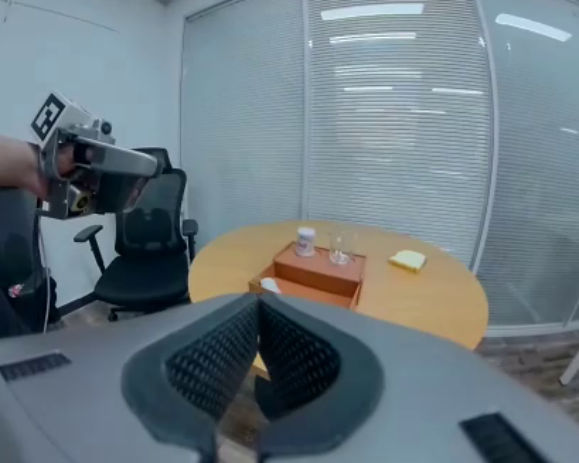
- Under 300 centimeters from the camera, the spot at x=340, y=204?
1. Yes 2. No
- 1.
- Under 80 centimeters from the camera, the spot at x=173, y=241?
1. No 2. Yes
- 1.
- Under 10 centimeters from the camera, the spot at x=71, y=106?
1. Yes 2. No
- 2.
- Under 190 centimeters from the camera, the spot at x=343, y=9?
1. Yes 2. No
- 1.
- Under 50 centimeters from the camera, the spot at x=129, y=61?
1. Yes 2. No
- 2.
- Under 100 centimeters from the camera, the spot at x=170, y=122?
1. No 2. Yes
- 1.
